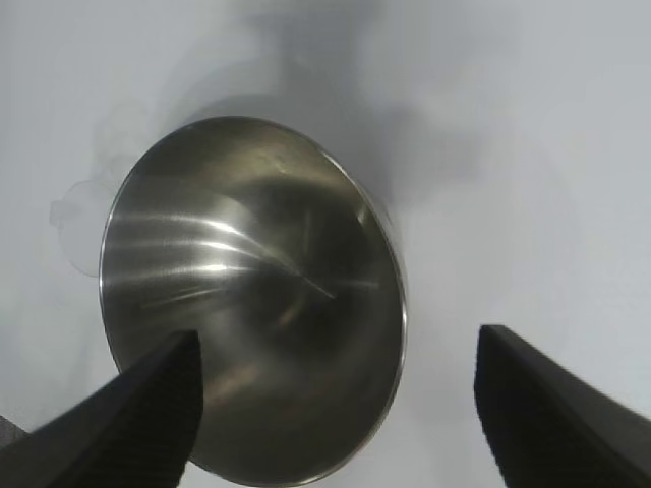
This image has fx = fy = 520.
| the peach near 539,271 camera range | Not in the image. |
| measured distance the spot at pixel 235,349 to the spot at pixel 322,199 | 120 millimeters. |
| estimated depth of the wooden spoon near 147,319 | Not in view. |
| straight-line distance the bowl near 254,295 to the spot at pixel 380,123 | 150 millimeters. |
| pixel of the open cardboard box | Not in this picture. |
